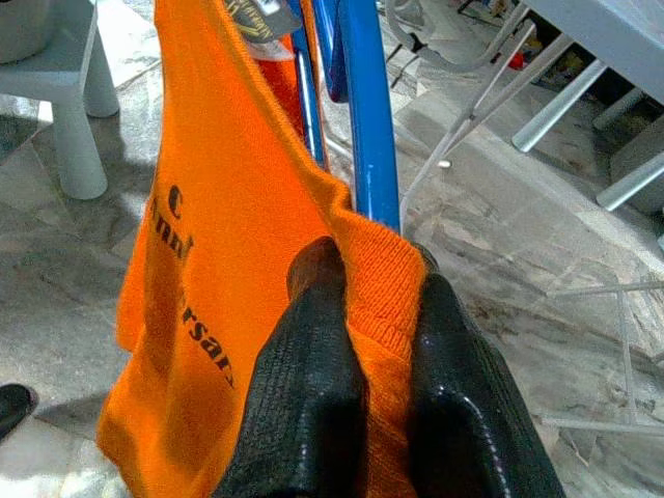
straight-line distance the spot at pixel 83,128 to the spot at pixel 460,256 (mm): 996
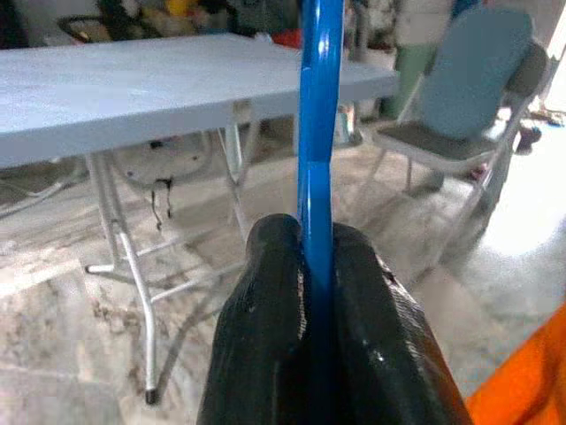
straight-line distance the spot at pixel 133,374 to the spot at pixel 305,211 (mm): 1040
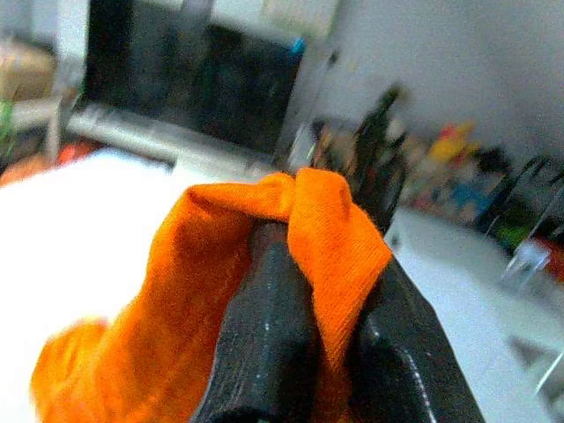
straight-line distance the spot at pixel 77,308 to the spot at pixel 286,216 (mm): 360
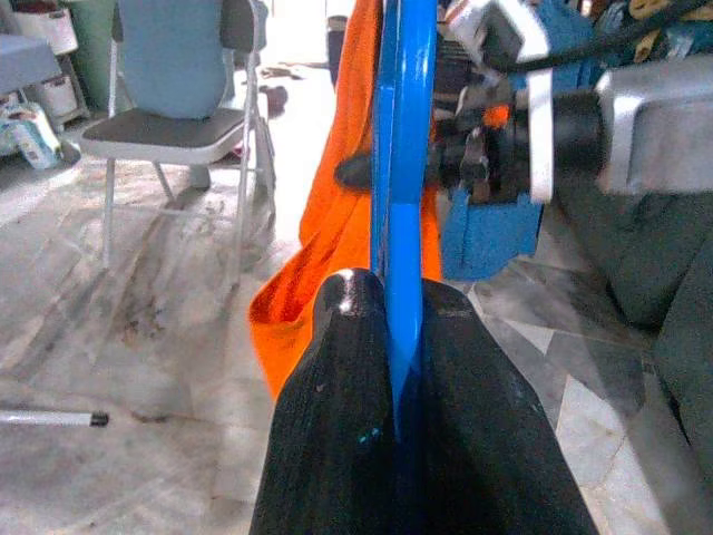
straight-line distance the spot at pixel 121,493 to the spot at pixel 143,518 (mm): 69
